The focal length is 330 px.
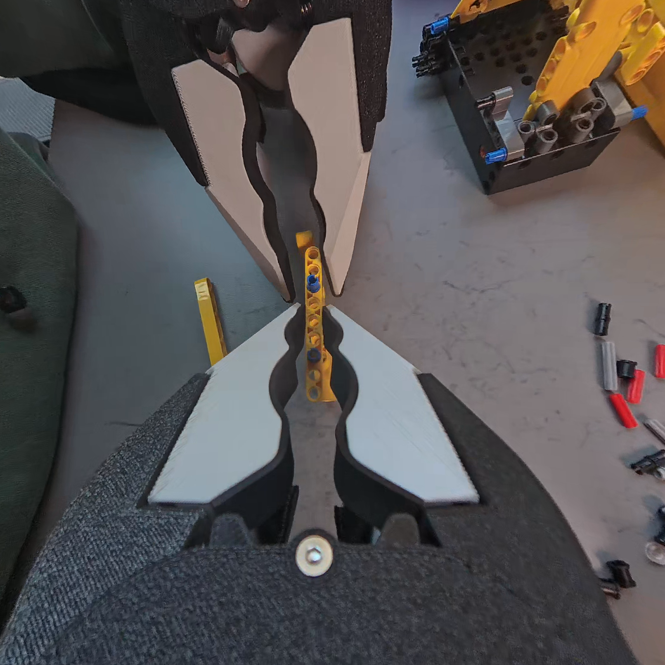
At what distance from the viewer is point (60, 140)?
24.0 cm

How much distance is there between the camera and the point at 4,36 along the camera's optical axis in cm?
20.7

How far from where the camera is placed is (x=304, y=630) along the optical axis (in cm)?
4.3

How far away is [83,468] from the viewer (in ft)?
0.599

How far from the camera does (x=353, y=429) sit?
0.078 metres

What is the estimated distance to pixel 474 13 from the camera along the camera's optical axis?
18.3 centimetres

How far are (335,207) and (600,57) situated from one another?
0.126 m

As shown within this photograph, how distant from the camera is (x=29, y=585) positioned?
49 millimetres

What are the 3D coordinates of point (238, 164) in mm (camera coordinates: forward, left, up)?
(137, 39, 69)

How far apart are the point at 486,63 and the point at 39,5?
0.869 feet

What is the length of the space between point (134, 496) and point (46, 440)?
6.94 inches

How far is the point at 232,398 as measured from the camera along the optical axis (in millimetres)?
85

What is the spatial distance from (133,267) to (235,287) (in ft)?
0.234

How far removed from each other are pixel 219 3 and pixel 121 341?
0.171m

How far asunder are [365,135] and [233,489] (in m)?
0.129

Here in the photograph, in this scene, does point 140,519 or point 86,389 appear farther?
point 86,389

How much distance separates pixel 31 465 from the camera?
0.172 meters

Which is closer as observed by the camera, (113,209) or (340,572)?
(340,572)

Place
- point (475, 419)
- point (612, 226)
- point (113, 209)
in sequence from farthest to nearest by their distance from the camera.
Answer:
point (113, 209) → point (612, 226) → point (475, 419)

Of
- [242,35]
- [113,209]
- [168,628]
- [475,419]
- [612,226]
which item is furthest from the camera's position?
[113,209]

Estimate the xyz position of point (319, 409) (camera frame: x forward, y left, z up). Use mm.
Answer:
(178, 8, -42)

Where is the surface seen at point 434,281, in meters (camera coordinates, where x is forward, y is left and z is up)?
(0.188, -0.056, 0.028)

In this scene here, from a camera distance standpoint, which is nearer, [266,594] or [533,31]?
[266,594]
